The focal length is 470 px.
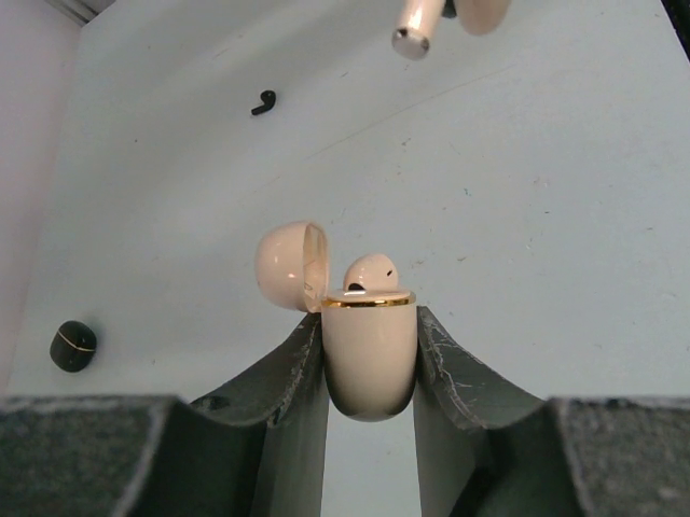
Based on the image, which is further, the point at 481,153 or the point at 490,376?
the point at 481,153

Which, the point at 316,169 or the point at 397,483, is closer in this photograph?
the point at 397,483

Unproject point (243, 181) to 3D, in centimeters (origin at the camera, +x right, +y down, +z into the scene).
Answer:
(-9.4, -7.2, 44.1)

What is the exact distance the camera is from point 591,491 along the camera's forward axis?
0.029 m

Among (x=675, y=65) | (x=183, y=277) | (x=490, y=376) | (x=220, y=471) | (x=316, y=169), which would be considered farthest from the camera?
(x=183, y=277)

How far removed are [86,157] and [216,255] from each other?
0.318 meters

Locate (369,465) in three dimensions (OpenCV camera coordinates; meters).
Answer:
(0.016, 0.131, 0.291)

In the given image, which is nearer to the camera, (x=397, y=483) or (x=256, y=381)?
(x=256, y=381)

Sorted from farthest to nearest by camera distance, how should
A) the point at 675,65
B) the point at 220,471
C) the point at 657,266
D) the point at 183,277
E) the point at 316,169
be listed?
the point at 183,277
the point at 316,169
the point at 675,65
the point at 657,266
the point at 220,471

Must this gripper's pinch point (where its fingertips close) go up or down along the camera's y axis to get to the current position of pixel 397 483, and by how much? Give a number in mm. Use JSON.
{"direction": "down", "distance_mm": 117}

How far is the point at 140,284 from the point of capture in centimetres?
47.7

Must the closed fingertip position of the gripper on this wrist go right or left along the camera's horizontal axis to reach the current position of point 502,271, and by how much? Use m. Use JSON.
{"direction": "right", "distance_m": 0.088}

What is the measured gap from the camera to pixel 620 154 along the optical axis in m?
0.263

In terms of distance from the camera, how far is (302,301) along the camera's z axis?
107 mm

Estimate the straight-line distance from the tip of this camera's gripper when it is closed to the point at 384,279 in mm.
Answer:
37

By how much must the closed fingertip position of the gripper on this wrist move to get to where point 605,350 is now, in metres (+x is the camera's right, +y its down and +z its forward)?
(0.130, 0.030, 0.089)

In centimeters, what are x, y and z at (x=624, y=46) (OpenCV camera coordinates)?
(17.9, -13.5, 28.1)

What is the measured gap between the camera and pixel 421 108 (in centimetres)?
35.4

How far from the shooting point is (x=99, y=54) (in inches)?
27.72

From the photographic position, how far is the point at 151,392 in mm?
420

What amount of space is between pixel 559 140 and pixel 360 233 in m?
0.151

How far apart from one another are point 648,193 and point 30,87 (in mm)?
787

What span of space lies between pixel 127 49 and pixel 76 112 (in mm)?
118

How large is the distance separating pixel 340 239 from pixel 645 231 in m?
0.204

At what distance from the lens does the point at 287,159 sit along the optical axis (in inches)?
16.42

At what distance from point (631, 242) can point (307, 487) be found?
9.30 inches

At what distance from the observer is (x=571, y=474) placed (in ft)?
0.099
